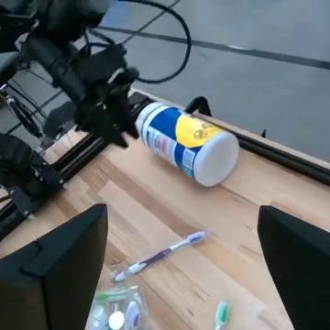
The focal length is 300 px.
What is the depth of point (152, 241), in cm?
55.6
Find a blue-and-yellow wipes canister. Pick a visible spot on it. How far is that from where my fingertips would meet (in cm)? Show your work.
Where the fingertips would meet: at (184, 217), depth ≈ 10.9 cm
Blue-and-yellow wipes canister: at (191, 141), depth ≈ 54.1 cm
Forward = object depth - fingertip depth = 54.1 - 10.9 = 43.2 cm
Right of the fingertips ≈ 5.4 cm
Down from the fingertips ≈ -6.4 cm
Total distance = sqrt(forward^2 + right^2 + down^2) = sqrt(43.2^2 + 5.4^2 + (-6.4)^2) = 44.0 cm
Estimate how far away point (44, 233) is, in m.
0.67
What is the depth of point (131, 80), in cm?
46.1
